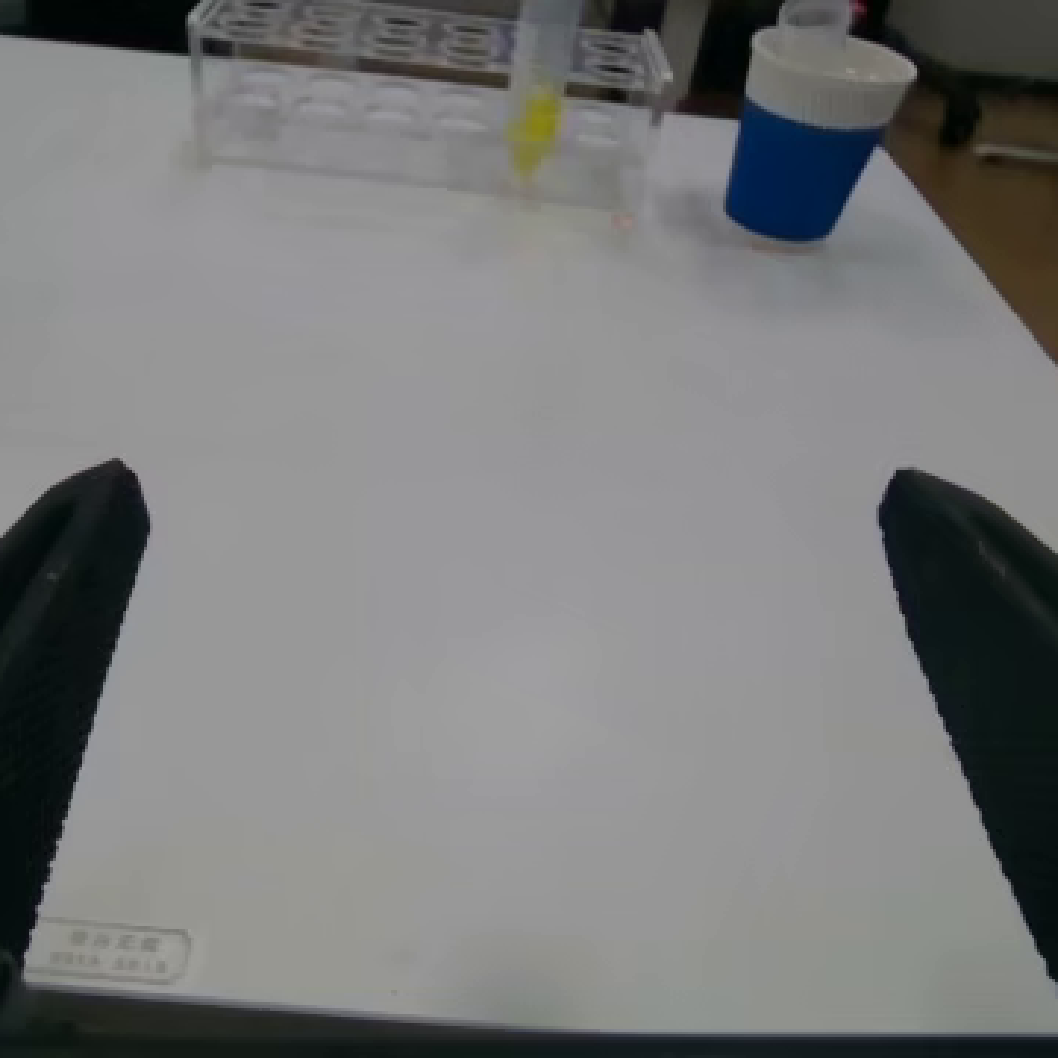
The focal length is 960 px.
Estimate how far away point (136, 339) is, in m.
0.384
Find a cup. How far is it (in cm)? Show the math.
Location: (824, 92)
Endpoints: (741, 127), (871, 149)
Span in pixels = √((871 − 741)² + (149 − 127)²) = 132 px
True span ≈ 6.2 cm
Distance from the camera = focal length × true span / span in pixels = 960 × 6.2 / 132 = 45.1 cm
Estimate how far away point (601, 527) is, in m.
0.328
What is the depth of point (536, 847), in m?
0.237
